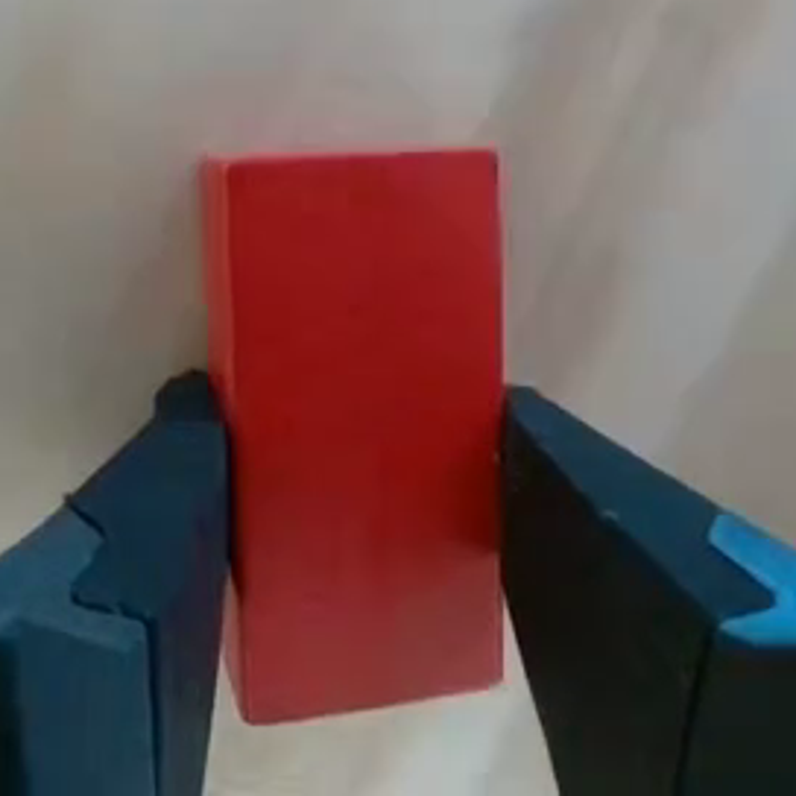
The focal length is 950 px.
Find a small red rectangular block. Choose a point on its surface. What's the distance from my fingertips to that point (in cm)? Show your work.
Where the fingertips would meet: pixel (351, 447), depth ~ 11.0 cm
Small red rectangular block: pixel (355, 238), depth ~ 9.2 cm
Forward = object depth - fingertip depth = 9.2 - 11.0 = -1.8 cm
Right of the fingertips ~ -0.1 cm
Down from the fingertips ~ -2.3 cm
Total distance = sqrt(forward**2 + right**2 + down**2) = sqrt((-1.8)**2 + (-0.1)**2 + (-2.3)**2) = 2.9 cm
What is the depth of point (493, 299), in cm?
9.5
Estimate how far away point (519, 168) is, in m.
0.096
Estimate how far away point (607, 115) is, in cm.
9.6
